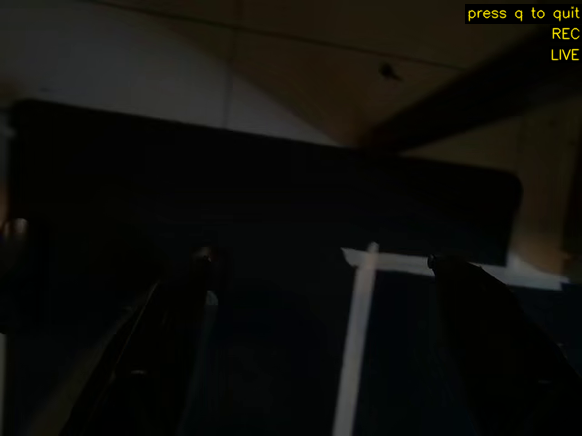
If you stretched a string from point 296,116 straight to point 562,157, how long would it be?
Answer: 24.3 inches
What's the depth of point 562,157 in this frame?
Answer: 32.2 inches
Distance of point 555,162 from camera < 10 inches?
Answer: no
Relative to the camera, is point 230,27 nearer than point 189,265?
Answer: no
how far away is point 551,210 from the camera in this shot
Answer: 31.5 inches
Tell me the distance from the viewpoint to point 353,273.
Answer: 25.3 inches
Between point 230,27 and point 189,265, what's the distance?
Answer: 26.5 inches
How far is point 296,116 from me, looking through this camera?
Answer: 26.7 inches
